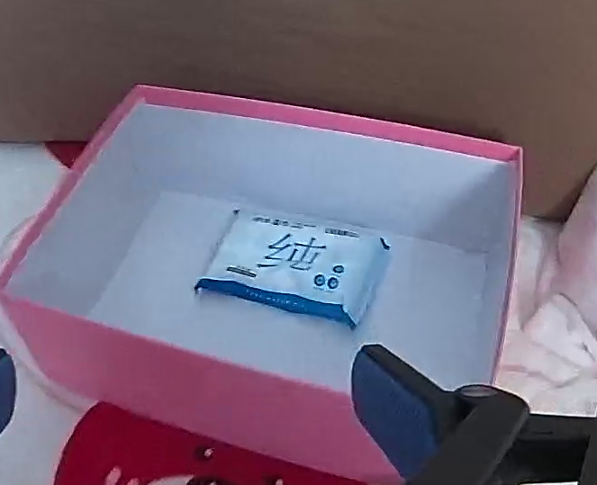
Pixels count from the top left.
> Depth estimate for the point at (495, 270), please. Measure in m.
Around 0.439 meters
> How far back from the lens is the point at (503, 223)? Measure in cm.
Around 43.6 centimeters
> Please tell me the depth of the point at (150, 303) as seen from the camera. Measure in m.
Around 0.482 meters
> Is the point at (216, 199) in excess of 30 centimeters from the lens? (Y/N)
Y
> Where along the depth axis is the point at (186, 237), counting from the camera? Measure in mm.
Around 522 millimeters
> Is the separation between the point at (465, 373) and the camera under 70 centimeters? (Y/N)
Y
